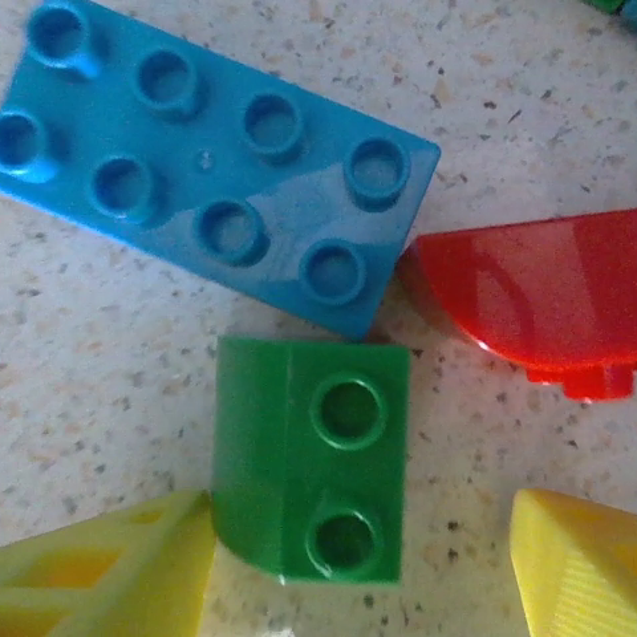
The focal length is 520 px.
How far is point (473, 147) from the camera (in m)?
0.095
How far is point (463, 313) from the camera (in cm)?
6.5
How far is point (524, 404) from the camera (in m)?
0.096
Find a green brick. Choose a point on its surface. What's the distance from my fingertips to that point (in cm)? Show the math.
Where the fingertips would meet: at (361, 516), depth: about 9.3 cm
Green brick: at (312, 414), depth: about 6.4 cm
Forward = object depth - fingertip depth = 6.4 - 9.3 = -2.9 cm
Right of the fingertips: about -0.6 cm
Down from the fingertips: about -2.3 cm
Distance = sqrt(forward^2 + right^2 + down^2) = sqrt((-2.9)^2 + (-0.6)^2 + (-2.3)^2) = 3.7 cm
